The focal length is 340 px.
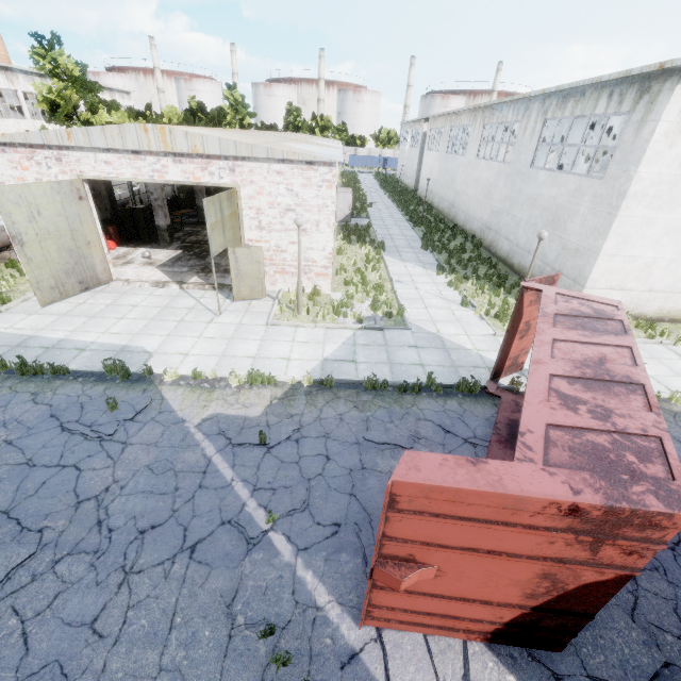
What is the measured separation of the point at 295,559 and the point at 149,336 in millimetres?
8397

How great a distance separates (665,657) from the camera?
460cm

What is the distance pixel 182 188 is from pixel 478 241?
21.7 meters

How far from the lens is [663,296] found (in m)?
13.2

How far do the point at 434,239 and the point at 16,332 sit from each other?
21.9 meters

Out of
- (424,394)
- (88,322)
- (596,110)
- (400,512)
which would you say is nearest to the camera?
(400,512)

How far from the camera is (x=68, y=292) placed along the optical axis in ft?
41.4

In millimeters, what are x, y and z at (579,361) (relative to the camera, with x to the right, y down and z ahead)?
(3489, 303, 4973)

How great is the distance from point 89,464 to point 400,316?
10.1 metres

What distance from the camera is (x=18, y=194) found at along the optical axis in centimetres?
1059

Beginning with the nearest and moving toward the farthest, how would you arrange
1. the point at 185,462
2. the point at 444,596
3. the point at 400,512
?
the point at 400,512 → the point at 444,596 → the point at 185,462

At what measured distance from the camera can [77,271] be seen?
41.8 feet

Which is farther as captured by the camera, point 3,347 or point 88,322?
point 88,322

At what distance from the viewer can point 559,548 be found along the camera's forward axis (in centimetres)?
340

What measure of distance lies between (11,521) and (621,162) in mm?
18547

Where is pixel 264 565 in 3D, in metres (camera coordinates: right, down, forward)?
(-1.17, 3.47, 5.25)

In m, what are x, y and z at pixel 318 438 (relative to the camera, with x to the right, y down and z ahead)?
(-0.48, 2.18, 7.55)

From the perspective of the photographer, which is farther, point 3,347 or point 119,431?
point 3,347

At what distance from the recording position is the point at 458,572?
381 cm

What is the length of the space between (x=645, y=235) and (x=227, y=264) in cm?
1694

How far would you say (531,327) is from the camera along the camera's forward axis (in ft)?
30.1

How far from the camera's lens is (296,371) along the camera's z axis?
31.6 feet

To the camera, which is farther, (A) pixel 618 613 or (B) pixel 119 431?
(B) pixel 119 431
